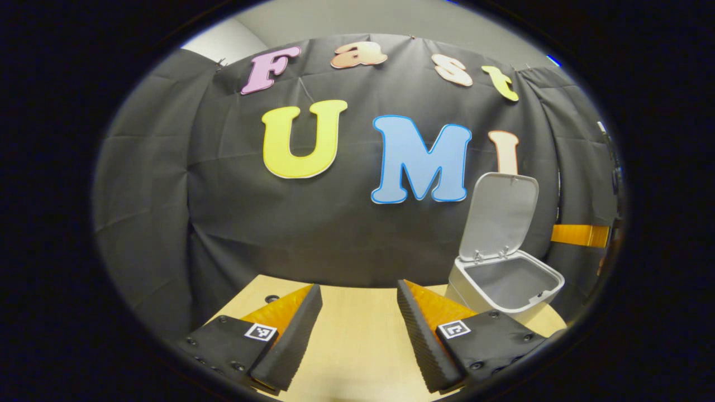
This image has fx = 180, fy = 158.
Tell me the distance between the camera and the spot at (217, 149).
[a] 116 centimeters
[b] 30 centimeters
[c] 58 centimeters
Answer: c
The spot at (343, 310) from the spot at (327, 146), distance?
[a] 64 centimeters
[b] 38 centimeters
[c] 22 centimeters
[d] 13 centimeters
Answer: a
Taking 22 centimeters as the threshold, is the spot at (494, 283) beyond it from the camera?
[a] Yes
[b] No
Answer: a
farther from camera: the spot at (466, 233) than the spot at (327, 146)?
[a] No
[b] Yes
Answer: a
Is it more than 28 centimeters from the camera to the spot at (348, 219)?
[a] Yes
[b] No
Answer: a
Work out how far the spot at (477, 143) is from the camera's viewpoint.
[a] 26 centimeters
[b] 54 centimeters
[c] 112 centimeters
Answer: b
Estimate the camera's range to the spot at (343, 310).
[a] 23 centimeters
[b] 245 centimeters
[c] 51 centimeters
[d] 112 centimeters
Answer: c
